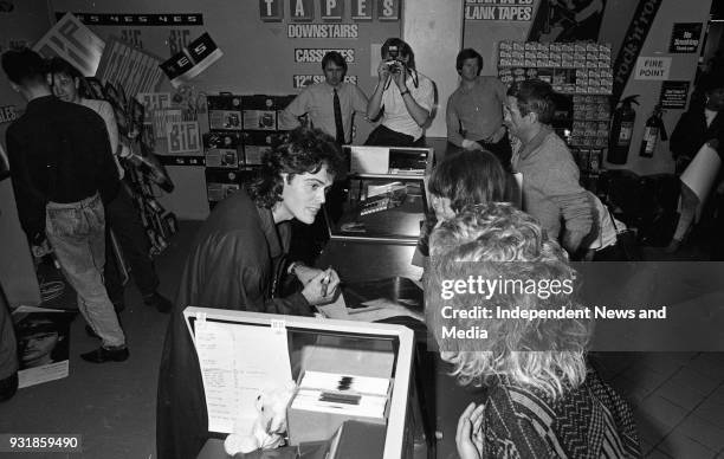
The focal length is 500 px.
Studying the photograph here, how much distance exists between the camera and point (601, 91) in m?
4.86

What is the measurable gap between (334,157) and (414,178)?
68.1 inches

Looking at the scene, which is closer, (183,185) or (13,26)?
(13,26)

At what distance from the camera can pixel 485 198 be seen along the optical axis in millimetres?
1951

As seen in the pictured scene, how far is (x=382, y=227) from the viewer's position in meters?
3.06

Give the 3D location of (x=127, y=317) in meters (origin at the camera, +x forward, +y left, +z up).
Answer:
(3.85, 1.79, -0.67)

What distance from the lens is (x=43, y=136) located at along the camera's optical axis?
279 centimetres

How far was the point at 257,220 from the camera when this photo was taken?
1755mm

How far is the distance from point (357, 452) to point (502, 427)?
0.30m

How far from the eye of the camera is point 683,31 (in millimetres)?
5102

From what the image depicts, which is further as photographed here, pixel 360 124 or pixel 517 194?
pixel 360 124

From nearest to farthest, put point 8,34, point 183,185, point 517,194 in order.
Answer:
point 517,194
point 8,34
point 183,185

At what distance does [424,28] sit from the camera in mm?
4992

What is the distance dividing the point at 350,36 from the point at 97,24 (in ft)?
8.88

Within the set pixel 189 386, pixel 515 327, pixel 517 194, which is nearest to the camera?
pixel 515 327

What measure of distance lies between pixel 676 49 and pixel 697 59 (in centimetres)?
24

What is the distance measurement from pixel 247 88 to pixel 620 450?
506cm

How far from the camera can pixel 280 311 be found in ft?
5.62

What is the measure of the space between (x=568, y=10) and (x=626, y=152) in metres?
1.62

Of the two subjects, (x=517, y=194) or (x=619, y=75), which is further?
(x=619, y=75)

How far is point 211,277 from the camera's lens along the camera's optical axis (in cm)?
164

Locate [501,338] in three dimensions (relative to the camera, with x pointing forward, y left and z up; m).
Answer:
(1.09, -0.30, -0.24)

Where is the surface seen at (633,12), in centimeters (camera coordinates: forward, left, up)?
(507, -273, 218)
